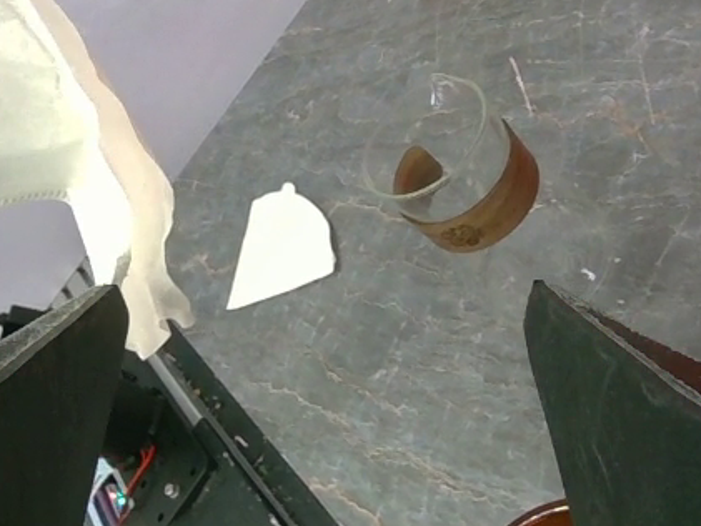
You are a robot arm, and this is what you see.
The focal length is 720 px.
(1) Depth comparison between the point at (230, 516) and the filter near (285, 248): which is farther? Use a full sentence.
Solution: In this photo, of the point at (230, 516) and the filter near (285, 248), the more distant one is the filter near (285, 248).
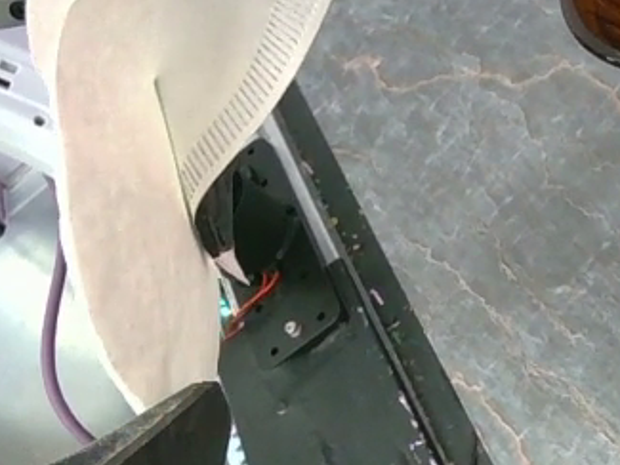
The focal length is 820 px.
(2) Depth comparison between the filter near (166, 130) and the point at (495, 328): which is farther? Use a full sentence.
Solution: In this photo, of the filter near (166, 130) and the point at (495, 328), the more distant one is the point at (495, 328).
